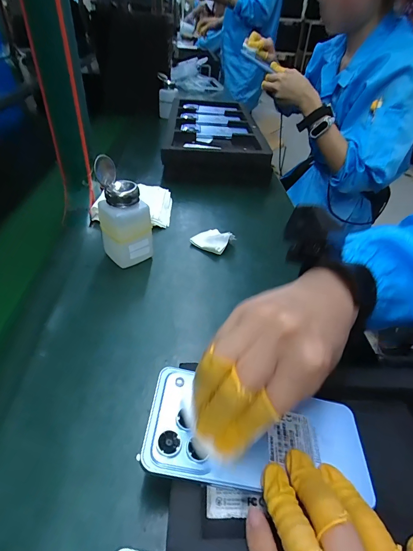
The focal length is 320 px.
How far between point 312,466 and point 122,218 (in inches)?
12.02

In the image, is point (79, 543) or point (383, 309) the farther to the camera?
point (383, 309)

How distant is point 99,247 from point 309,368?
34.5cm

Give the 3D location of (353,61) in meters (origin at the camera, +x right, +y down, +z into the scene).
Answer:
(0.317, -0.459, 0.680)

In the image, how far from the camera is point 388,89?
62.7cm

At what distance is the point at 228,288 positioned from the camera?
406mm

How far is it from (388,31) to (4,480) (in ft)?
2.839

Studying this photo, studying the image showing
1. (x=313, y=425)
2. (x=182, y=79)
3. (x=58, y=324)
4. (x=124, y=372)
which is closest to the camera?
(x=313, y=425)

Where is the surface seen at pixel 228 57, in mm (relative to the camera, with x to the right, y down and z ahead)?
(95, -937, 1360)

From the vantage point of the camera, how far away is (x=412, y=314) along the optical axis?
0.878 ft

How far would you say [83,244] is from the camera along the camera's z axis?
443 millimetres

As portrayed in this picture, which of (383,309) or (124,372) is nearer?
(383,309)

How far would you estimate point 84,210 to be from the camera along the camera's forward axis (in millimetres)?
485

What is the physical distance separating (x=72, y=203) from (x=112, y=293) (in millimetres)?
191

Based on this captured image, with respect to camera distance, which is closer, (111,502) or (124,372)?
(111,502)

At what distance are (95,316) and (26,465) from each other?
151 mm

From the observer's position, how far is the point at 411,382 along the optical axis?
0.273 m

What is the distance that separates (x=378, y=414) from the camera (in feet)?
0.885

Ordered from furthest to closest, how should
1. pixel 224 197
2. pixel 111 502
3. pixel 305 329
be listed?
pixel 224 197 → pixel 111 502 → pixel 305 329

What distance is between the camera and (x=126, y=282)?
39.5cm

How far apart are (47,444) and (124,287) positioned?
0.609ft

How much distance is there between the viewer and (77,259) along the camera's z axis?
0.418m

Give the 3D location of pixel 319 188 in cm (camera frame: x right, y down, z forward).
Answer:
(31.0, -23.9, 86.8)
